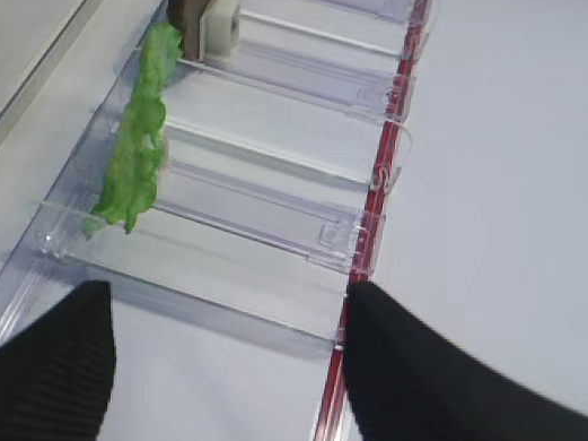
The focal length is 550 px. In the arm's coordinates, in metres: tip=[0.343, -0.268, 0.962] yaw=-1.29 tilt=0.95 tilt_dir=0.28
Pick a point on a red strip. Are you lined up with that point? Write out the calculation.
Red strip: pixel (366, 269)
Where the gripper would land if it went straight down: (229, 436)
Error right in the picture ≈ 0.076 m
Error up in the picture ≈ 0.087 m
Picture right, in the arm's axes = (cos(yaw), sin(yaw)) = (cos(-1.29), sin(-1.29)) = (0.277, -0.961)
Picture up, in the arm's axes = (-sin(yaw), cos(yaw)) = (0.961, 0.277)
Move = error right * picture right + error up * picture up = 0.076 * (0.277, -0.961) + 0.087 * (0.961, 0.277) = (0.105, -0.049) m
Goal = tip + move = (0.343, -0.268) + (0.105, -0.049) = (0.448, -0.317) m
Distance to move = sqrt(0.105^2 + (-0.049)^2) = 0.116 m
Lined up (within 0.02 m)? 0.116 >= 0.02, so no
